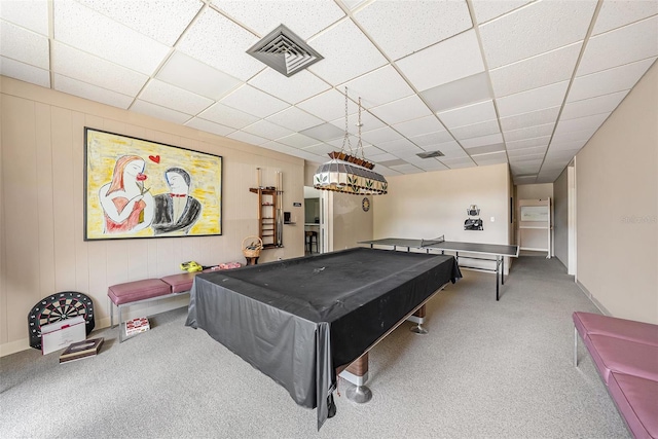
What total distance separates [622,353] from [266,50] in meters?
3.32

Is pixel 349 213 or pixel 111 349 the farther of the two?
pixel 349 213

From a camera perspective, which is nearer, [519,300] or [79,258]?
[79,258]

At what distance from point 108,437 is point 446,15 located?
351 cm

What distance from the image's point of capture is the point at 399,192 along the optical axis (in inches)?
300

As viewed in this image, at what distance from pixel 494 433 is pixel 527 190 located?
11.1 m

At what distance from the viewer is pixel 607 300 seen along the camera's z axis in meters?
3.24

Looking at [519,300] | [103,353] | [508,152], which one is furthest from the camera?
[508,152]

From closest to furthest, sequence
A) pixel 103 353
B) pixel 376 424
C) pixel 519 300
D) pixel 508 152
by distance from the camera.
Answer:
pixel 376 424
pixel 103 353
pixel 519 300
pixel 508 152

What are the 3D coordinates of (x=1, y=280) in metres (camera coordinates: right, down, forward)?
(-3.26, 0.60, 2.40)

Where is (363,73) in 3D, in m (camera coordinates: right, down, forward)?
(0.33, -1.40, 2.32)

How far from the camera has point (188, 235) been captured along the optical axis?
12.2 ft

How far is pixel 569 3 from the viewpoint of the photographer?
1537 millimetres

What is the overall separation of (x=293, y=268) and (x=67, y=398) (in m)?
1.98

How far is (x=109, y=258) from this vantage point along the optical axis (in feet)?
9.96

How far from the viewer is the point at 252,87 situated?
8.54 ft

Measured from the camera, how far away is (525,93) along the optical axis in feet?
8.61

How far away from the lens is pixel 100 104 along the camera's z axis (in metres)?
2.94

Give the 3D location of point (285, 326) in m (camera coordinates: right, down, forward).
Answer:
(-0.26, 0.63, 1.42)

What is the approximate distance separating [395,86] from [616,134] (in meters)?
2.87

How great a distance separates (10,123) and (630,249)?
661 centimetres

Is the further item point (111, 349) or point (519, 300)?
point (519, 300)

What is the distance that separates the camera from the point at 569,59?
206 centimetres
